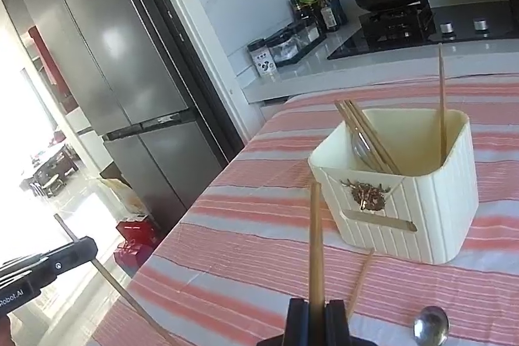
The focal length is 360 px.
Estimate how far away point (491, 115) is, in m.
0.556
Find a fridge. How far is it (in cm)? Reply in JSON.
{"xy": [133, 97], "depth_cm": 117.5}
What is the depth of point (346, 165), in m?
0.444
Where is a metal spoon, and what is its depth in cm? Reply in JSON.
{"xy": [431, 324], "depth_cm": 31.2}
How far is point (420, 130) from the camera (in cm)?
41.3
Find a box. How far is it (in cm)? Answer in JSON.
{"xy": [415, 216], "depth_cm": 34.5}
